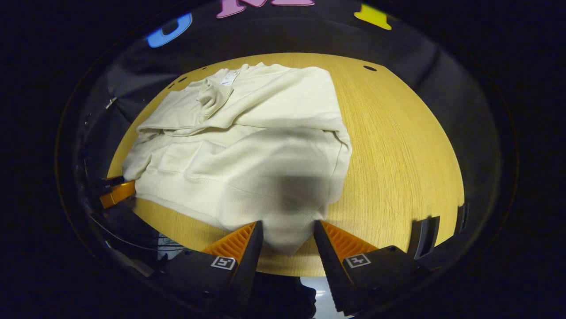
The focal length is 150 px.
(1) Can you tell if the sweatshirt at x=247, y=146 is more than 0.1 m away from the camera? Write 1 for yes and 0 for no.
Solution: 1
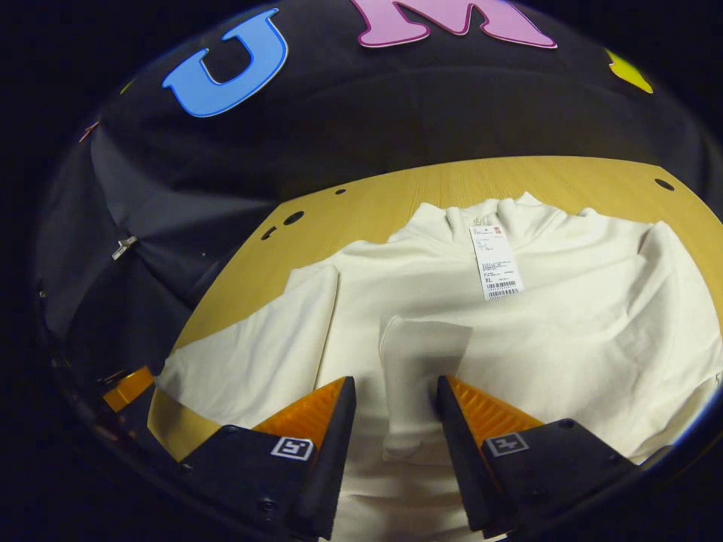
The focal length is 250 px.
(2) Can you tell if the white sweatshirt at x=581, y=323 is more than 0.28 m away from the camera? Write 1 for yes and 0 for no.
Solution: 0
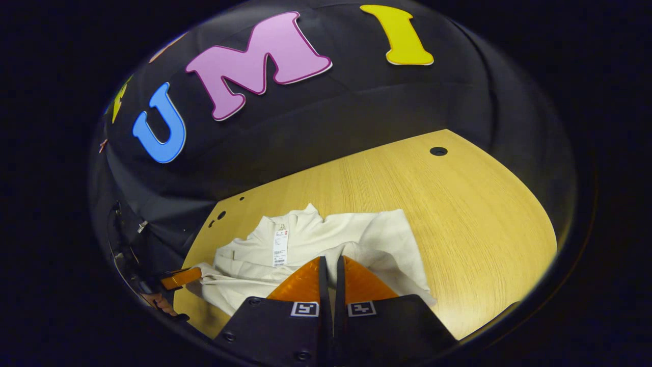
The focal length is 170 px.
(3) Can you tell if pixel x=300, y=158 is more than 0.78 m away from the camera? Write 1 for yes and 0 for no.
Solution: 0
